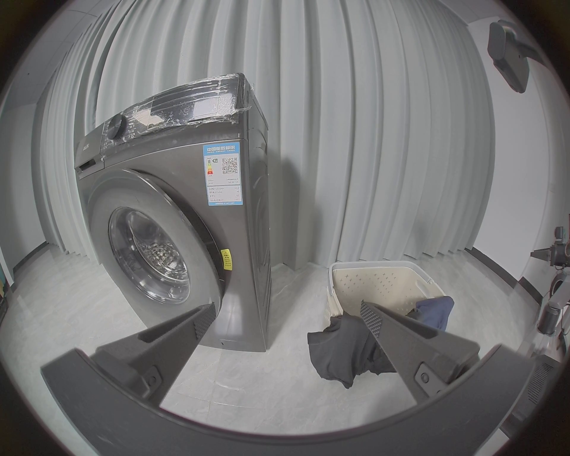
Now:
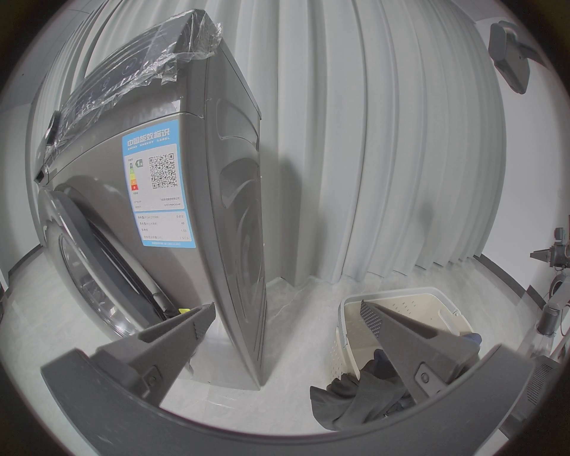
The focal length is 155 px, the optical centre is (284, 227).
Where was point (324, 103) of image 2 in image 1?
[318, 114]
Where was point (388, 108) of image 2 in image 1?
[373, 116]
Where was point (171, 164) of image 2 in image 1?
[235, 162]
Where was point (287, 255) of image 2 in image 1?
[288, 242]
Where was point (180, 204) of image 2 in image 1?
[238, 182]
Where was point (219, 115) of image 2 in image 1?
[252, 137]
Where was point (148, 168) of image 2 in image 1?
[221, 163]
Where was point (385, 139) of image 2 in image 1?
[370, 142]
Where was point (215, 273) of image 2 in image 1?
[249, 221]
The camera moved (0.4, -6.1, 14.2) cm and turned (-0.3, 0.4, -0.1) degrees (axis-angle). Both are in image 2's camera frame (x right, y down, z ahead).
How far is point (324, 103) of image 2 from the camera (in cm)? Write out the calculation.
In image 1: (318, 114)
Lens distortion: too large to triangulate
Estimated depth ≈ 55.3 cm
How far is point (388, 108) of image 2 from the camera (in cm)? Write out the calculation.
In image 1: (373, 116)
Lens distortion: too large to triangulate
Estimated depth ≈ 50.0 cm
